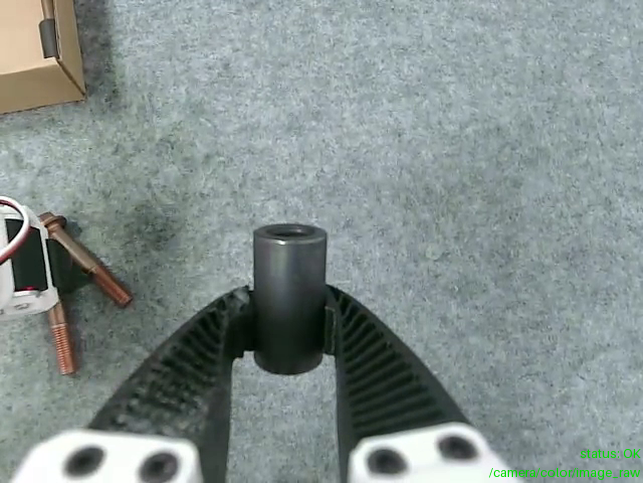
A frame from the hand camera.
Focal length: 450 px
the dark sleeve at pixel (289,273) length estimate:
0.042 meters
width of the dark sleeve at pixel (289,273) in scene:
0.020 meters
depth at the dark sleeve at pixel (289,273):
0.121 meters
